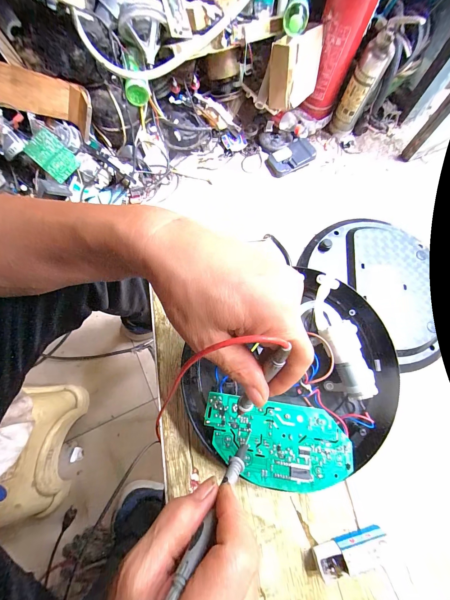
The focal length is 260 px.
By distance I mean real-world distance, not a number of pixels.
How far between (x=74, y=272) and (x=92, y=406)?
2.132ft

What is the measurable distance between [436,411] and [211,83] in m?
1.057

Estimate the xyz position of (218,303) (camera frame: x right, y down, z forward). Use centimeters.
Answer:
(-0.3, 0.2, 14.3)

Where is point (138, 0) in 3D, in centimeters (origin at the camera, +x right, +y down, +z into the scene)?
(-22.8, -78.6, 68.1)

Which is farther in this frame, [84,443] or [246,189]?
[246,189]

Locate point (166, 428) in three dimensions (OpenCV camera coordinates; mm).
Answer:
(-65, 143, 288)

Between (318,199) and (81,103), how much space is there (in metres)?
0.890

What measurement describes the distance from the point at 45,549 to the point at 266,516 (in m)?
0.674

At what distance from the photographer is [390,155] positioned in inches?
41.02

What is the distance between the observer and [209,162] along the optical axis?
3.231 ft

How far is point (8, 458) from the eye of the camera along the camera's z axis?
0.440 metres

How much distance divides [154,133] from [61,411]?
912mm

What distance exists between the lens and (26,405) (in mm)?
521

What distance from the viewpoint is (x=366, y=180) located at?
102.6cm

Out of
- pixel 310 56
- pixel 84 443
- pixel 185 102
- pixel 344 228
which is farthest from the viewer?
pixel 185 102

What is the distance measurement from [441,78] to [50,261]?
1.416 meters

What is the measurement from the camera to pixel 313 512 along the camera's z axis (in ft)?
0.886

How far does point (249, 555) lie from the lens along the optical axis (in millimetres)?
143

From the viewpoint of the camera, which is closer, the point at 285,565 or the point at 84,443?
the point at 285,565

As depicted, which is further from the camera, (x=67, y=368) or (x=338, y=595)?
(x=67, y=368)

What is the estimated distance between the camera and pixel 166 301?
16.0cm

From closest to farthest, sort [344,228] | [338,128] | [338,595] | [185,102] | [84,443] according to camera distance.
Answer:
1. [338,595]
2. [344,228]
3. [84,443]
4. [185,102]
5. [338,128]

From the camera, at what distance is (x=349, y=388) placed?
0.260 m
